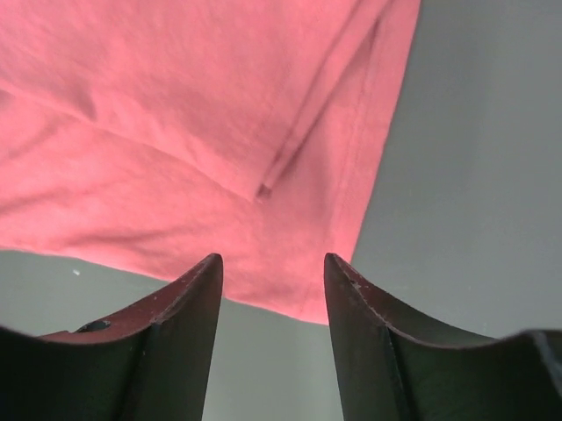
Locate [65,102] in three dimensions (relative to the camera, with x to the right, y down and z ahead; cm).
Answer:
(-13.4, -6.9, 21.1)

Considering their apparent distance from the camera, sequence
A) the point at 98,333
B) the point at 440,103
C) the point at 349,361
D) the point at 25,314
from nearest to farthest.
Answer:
the point at 98,333 → the point at 349,361 → the point at 440,103 → the point at 25,314

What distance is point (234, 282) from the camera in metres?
0.226

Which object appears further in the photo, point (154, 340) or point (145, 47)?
point (145, 47)

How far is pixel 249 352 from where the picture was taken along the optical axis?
0.774ft

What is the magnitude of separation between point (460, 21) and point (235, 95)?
0.125 meters

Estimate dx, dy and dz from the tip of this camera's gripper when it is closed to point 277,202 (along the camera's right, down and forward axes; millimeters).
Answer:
(1, -27, 61)

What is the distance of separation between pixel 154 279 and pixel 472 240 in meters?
0.203

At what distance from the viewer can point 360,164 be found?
7.81 inches

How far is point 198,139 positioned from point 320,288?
0.391ft

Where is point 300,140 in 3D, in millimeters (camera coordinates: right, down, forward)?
(11, -42, 200)

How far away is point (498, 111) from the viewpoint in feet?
0.601

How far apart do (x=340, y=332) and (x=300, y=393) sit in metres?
0.152

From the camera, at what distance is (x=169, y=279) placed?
0.759ft

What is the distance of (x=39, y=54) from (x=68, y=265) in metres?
0.137

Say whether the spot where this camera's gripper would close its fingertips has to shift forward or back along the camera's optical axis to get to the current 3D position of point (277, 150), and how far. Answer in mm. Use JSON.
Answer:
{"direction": "forward", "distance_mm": 53}

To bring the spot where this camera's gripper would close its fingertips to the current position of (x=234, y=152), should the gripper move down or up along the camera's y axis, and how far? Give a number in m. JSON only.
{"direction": "up", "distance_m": 0.057}

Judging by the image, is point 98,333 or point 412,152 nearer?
point 98,333

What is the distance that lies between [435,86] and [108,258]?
229mm

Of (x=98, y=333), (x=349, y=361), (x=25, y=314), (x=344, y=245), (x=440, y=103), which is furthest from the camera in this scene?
(x=25, y=314)

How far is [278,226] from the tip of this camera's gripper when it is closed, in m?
0.065

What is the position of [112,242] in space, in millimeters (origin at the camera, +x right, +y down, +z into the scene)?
(-113, 20, 230)

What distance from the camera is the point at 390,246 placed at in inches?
8.17

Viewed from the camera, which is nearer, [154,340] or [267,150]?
[154,340]

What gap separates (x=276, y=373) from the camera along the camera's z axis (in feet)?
0.778

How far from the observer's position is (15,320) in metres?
0.255

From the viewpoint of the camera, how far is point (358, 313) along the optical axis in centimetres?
8.8
